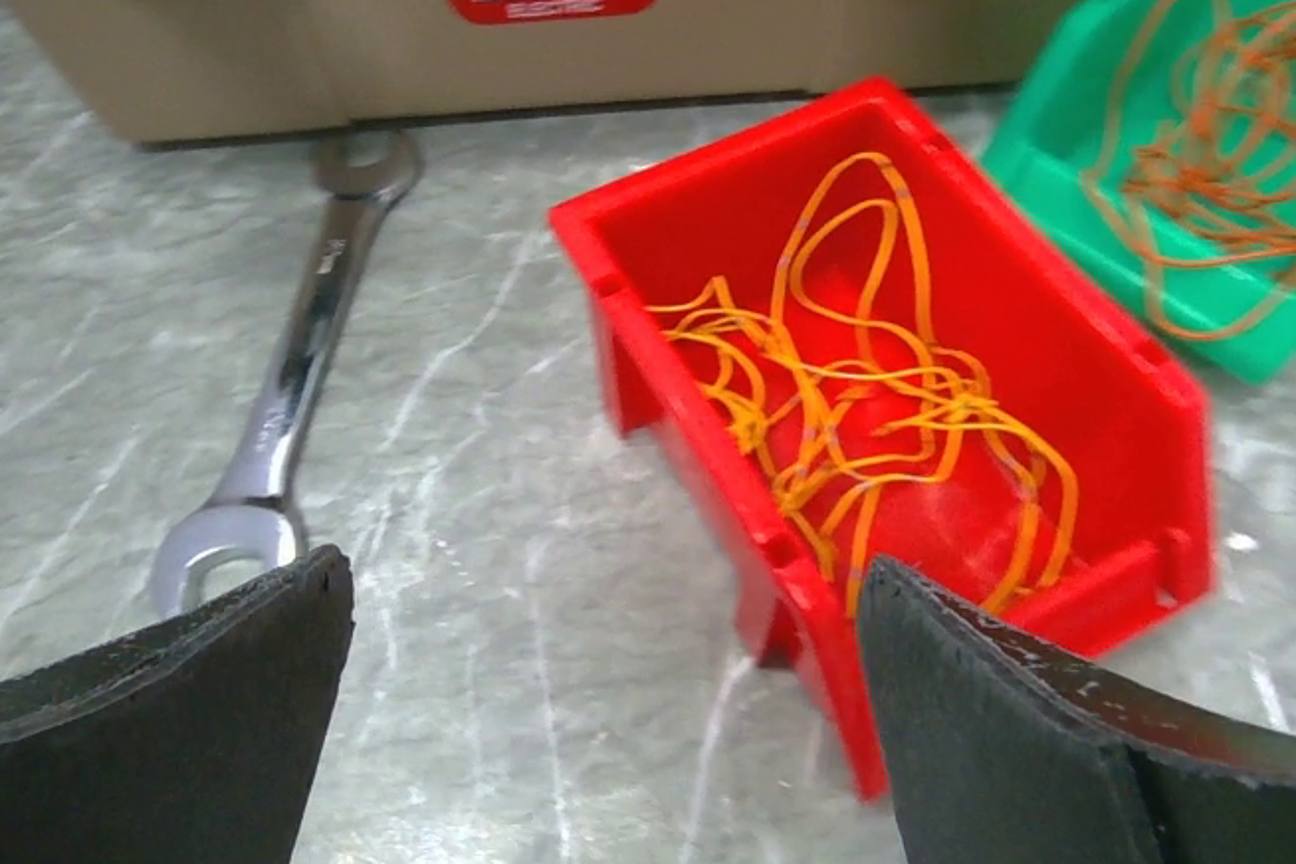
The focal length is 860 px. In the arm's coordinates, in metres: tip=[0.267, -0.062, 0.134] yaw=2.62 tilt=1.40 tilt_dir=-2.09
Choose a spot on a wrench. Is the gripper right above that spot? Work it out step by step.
Wrench: pixel (242, 526)
Where the gripper would land: (627, 727)
Offset right in the picture ≈ -0.130 m
Offset up in the picture ≈ 0.063 m
Picture right, in the arm's axes = (cos(yaw), sin(yaw)) = (cos(2.62), sin(2.62)) = (-0.867, 0.498)
Picture up, in the arm's axes = (-sin(yaw), cos(yaw)) = (-0.498, -0.867)
Move = offset right × picture right + offset up × picture up = -0.130 × (-0.867, 0.498) + 0.063 × (-0.498, -0.867) = (0.081, -0.119) m
New position = tip + move = (0.267, -0.062) + (0.081, -0.119) = (0.348, -0.181) m
Distance to move = √(0.081² + (-0.119)²) = 0.144 m
Lined up (within 0.02 m)? 0.144 ≥ 0.02, so no
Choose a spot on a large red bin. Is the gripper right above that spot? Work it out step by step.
Large red bin: pixel (686, 222)
Where the gripper would land: (627, 727)
Offset right in the picture ≈ 0.018 m
Offset up in the picture ≈ 0.138 m
Picture right, in the arm's axes = (cos(yaw), sin(yaw)) = (cos(2.62), sin(2.62)) = (-0.867, 0.498)
Picture up, in the arm's axes = (-sin(yaw), cos(yaw)) = (-0.498, -0.867)
Move = offset right × picture right + offset up × picture up = 0.018 × (-0.867, 0.498) + 0.138 × (-0.498, -0.867) = (-0.084, -0.111) m
New position = tip + move = (0.267, -0.062) + (-0.084, -0.111) = (0.183, -0.173) m
Distance to move = √((-0.084)² + (-0.111)²) = 0.139 m
Lined up (within 0.02 m)? 0.139 ≥ 0.02, so no
